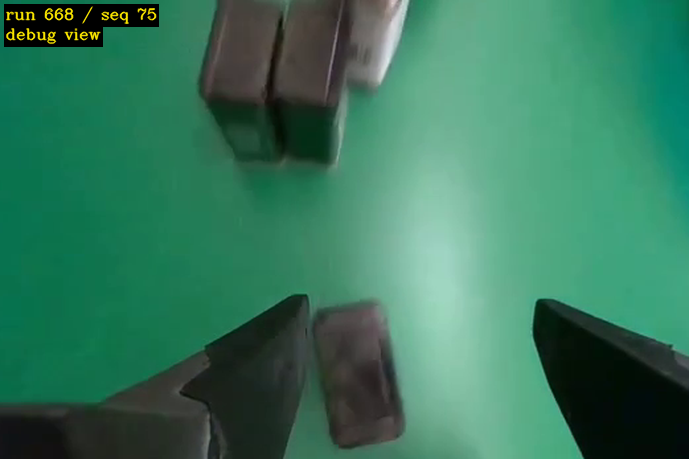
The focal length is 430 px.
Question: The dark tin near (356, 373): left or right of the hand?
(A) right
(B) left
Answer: (B)

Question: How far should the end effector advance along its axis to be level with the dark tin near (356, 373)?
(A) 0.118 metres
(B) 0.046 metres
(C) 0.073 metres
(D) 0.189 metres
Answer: (B)

